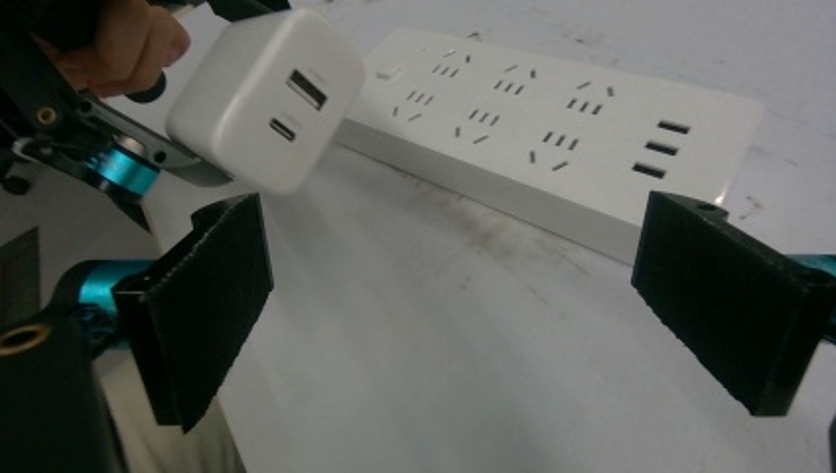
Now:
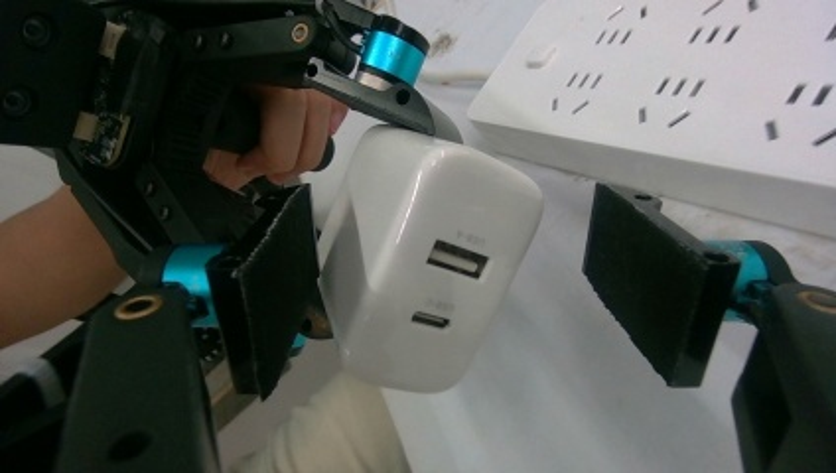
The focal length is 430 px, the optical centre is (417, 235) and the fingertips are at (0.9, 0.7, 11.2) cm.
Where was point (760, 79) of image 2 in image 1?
[530, 123]
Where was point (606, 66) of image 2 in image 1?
[437, 90]
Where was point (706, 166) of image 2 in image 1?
[493, 174]
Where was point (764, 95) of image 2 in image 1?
[531, 134]
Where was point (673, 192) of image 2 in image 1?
[471, 193]
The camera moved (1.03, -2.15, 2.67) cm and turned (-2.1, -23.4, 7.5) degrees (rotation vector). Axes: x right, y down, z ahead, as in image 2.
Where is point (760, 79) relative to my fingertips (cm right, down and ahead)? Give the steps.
Same point in image 1: (530, 123)
Lens distortion: small
Without the rotation = (530, 123) rotated by (2.1, 23.4, -7.5) degrees = (734, 49)
Parallax in y = 49 - 79 = -30 px
Pixels from centre = 49 - 235 = -186 px
Depth = (focal length * move down - pixels from centre * move ahead) / parallax = (430 * (-2.15) - (-186) * 2.67) / (-30) = (-924.5 - (-496.62)) / (-30) = -427.88 / (-30) = 14.3 cm
Right of the camera = (x - centre x) * depth / focal length = (760 - 417) * 14.3 / 430 = 11.4 cm
Down from the camera = (y - centre y) * depth / focal length = (79 - 235) * 14.3 / 430 = -5.2 cm
Offset = (right, down, depth) - fingertips = (11.4, -5.2, 14.3) - (0.9, 0.7, 11.2) = (10.5, -5.9, 3.1) cm
Would closing now pinch that exact spot? no
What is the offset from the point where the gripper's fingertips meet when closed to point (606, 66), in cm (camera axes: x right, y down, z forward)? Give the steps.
Same point in image 1: (437, 90)
Lens distortion: small, but the parallax is too slight for a reliable depth
Depth ~ 18.8 cm
Right of the camera = (x - centre x) * depth / focal length = (606 - 417) * 18.8 / 430 = 8.3 cm
Down from the camera = (y - centre y) * depth / focal length = (66 - 235) * 18.8 / 430 = -7.4 cm
Offset = (right, down, depth) - fingertips = (8.3, -7.4, 18.8) - (0.9, 0.7, 11.2) = (7.4, -8.1, 7.6) cm
Would closing now pinch that exact spot? no
